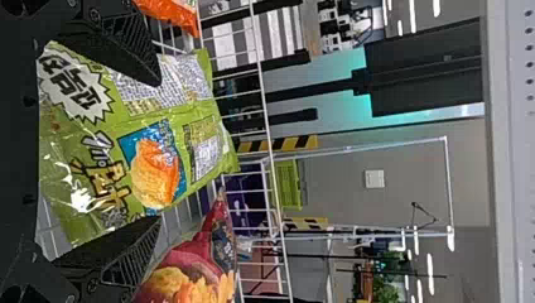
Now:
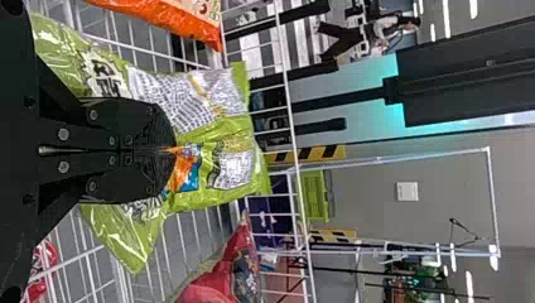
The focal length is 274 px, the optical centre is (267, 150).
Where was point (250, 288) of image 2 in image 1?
[228, 255]
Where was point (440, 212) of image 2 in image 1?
[404, 198]
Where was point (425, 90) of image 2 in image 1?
[390, 82]
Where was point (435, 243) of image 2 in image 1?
[401, 226]
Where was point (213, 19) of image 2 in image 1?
[190, 5]
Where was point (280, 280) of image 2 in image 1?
[255, 269]
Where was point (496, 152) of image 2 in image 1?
[452, 141]
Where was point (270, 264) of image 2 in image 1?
[245, 253]
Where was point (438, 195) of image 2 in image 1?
[402, 181]
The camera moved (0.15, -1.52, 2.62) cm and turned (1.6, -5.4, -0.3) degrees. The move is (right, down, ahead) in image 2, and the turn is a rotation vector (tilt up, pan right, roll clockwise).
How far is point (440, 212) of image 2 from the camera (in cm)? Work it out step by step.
Match in image 1: (404, 198)
Lens distortion: small
Without the rotation = (404, 198) rotated by (-1.6, 5.4, 0.3) degrees = (439, 210)
Disparity in y = 210 - 212 = -2 px, too small to triangulate
Estimated depth ≈ 173.4 cm
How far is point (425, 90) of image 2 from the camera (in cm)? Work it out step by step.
Match in image 1: (390, 82)
Lens distortion: small
Without the rotation = (390, 82) rotated by (-1.6, 5.4, 0.3) degrees = (422, 88)
Disparity in x = 422 - 425 = -3 px, too small to triangulate
Estimated depth ≈ 105.1 cm
